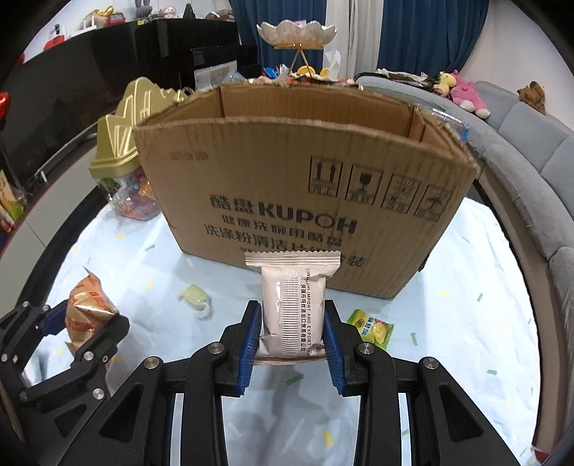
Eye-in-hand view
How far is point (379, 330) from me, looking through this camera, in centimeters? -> About 16.5 cm
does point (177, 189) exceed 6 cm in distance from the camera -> Yes
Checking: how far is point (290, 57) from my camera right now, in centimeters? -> About 170.7 cm
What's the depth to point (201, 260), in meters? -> About 0.227 m
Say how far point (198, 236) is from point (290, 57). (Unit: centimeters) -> About 250.9 cm
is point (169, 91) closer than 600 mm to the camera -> Yes
